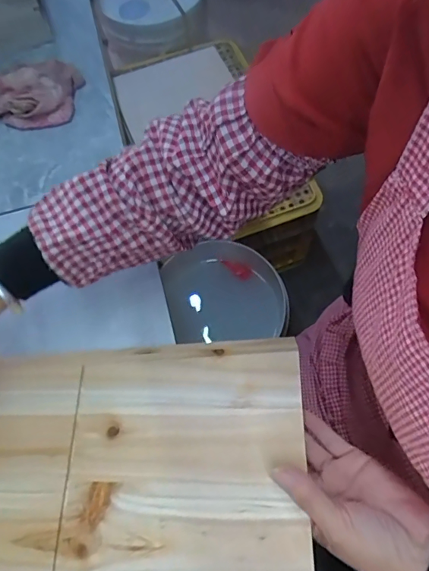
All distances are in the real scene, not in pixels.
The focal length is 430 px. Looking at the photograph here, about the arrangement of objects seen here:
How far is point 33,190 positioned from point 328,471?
0.44 metres

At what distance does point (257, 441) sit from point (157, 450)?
86mm

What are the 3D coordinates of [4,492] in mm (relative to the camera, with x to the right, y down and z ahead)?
(-176, 172, 392)

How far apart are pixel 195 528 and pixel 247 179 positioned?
0.28 m

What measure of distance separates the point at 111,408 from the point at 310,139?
11.38 inches

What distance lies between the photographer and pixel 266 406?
397 mm

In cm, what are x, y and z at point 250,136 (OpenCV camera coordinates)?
(2.5, -10.5, 29.3)

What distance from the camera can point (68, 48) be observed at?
1.913ft

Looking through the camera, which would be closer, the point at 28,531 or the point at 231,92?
the point at 231,92

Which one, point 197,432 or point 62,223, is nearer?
point 62,223

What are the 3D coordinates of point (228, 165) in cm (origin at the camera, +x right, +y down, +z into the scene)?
(1.0, -8.7, 30.4)

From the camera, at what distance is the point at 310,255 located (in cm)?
118.0

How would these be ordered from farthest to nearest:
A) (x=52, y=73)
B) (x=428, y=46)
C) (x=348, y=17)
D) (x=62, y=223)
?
(x=52, y=73) → (x=62, y=223) → (x=348, y=17) → (x=428, y=46)

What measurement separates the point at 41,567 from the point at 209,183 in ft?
1.08

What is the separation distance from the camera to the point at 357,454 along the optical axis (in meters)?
0.39

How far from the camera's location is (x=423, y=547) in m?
0.33

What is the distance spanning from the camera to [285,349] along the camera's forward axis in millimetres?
417

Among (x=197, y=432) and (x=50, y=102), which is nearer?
(x=197, y=432)

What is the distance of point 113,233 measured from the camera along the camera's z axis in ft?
1.15

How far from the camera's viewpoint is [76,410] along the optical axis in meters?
0.41

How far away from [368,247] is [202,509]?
25.3cm

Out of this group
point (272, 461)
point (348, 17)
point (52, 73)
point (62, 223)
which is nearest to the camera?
point (348, 17)

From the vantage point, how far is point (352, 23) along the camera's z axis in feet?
0.70
